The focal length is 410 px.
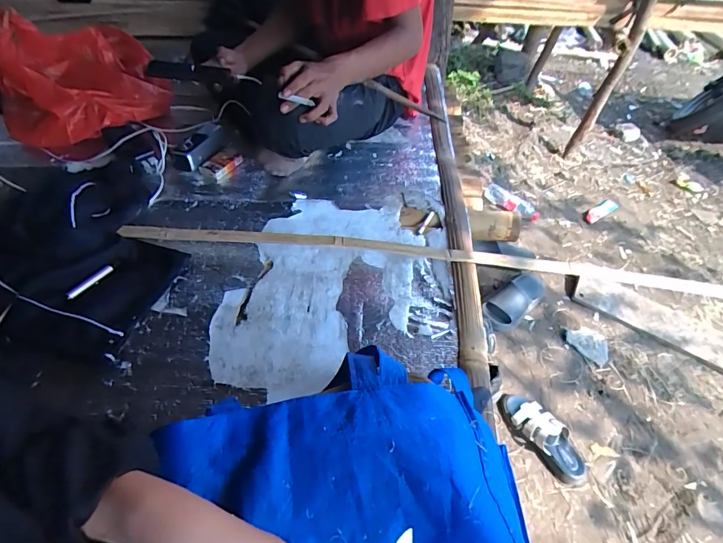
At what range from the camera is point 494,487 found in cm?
35.4

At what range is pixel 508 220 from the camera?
30.99 inches

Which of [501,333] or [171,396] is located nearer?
[171,396]

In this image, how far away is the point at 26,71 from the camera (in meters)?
0.930

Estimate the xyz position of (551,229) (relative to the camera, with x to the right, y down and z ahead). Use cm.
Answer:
(72.9, -16.0, 156.2)

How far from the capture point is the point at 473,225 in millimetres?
799

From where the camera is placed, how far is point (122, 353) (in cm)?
61.6

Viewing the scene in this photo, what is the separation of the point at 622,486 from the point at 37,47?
6.046 feet

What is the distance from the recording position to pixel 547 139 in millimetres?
1865

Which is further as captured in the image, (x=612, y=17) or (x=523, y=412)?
(x=612, y=17)

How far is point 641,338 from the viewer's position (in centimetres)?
129.9

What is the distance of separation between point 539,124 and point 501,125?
21.5 centimetres

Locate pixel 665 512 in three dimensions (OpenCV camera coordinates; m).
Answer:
(0.769, 0.607, 1.027)

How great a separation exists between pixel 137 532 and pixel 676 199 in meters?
2.275

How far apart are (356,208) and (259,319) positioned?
0.295m

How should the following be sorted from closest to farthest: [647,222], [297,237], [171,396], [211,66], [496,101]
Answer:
[171,396] → [297,237] → [211,66] → [647,222] → [496,101]

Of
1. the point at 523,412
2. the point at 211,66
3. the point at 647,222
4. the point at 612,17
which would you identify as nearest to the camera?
the point at 211,66

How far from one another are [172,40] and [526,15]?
4.054 feet

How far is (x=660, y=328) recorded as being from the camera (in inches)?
51.89

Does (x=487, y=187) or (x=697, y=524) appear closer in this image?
(x=697, y=524)

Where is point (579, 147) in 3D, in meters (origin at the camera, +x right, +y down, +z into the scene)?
(0.984, -0.560, 1.837)

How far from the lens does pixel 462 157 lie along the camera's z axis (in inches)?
37.24

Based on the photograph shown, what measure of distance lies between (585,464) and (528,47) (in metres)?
2.048
